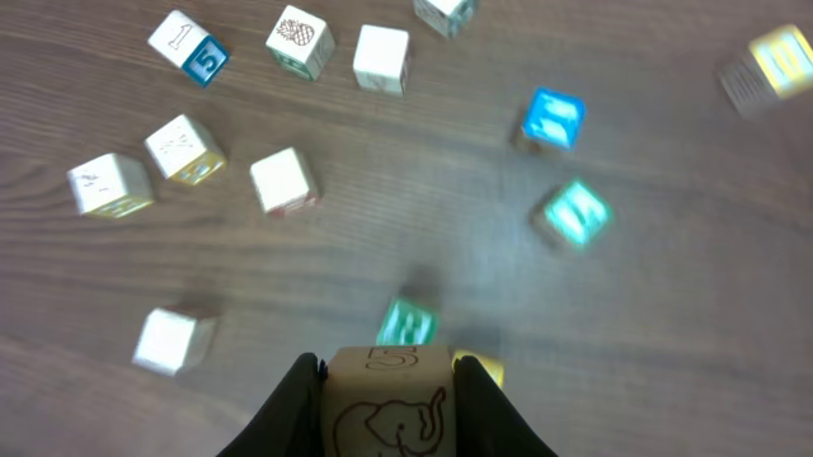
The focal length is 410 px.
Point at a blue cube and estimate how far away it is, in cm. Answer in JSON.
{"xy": [557, 112], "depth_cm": 24.2}
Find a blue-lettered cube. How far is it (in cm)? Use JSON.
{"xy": [182, 39], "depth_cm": 26.6}
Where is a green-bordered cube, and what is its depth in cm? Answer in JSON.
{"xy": [410, 321], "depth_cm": 23.9}
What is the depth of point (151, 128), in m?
0.296
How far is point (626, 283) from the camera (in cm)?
26.0
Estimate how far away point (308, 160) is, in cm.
28.4
